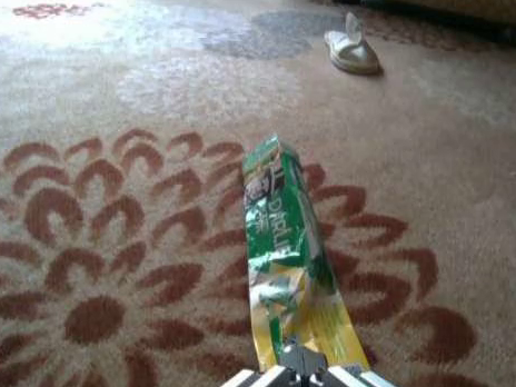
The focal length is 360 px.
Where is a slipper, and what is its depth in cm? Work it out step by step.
Pixel: (350, 49)
Endpoints: (331, 58), (366, 42)
Size in the image = sqrt((366 - 331)^2 + (58 - 42)^2) = 38 px
True size ≈ 7.9 cm
Depth = focal length * true size / size in the image = 360 * 7.9 / 38 = 74.8 cm
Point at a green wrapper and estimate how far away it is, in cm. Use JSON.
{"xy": [284, 254], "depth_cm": 29.0}
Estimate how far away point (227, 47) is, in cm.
86.5
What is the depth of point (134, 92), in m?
0.597
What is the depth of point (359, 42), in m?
0.784
